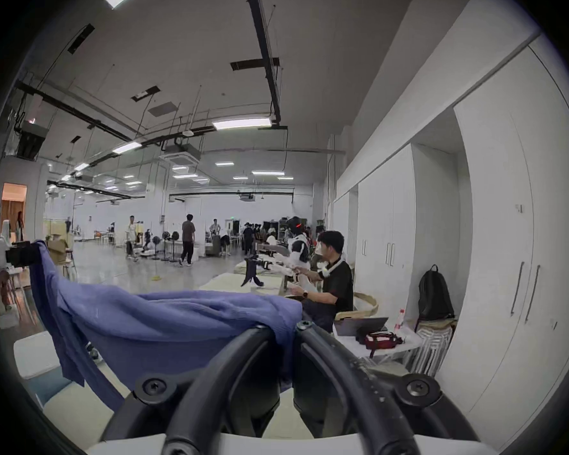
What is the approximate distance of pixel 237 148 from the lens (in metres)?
6.05

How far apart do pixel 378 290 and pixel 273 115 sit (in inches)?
139.64

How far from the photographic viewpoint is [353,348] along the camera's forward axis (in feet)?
3.03

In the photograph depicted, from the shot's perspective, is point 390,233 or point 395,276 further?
point 390,233

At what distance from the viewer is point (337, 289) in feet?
4.86

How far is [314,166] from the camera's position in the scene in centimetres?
746.6

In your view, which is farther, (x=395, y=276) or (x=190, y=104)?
(x=190, y=104)

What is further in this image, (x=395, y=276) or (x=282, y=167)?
(x=282, y=167)

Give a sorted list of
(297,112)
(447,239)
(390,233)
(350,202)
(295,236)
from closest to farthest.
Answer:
(447,239) → (390,233) → (295,236) → (350,202) → (297,112)

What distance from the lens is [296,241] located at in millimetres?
2280

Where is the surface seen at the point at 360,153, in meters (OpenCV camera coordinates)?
(1.495, -1.485, 3.231)

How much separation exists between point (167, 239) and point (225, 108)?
5148 millimetres

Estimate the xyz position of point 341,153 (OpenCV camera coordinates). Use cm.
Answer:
(195.9, -258.4, 576.5)

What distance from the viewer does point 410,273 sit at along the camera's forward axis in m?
1.43

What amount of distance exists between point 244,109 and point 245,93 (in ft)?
2.44

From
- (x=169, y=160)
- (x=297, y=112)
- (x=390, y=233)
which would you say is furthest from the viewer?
(x=297, y=112)

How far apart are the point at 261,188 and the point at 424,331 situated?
24.406ft

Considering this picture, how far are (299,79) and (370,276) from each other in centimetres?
483.9

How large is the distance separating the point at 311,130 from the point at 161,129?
569.3 centimetres

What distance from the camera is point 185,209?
24.557 ft

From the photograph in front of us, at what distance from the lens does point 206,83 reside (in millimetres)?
3717

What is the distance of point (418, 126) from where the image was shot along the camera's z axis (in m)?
1.22

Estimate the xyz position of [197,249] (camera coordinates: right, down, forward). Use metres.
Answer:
(-3.417, 0.846, 6.578)
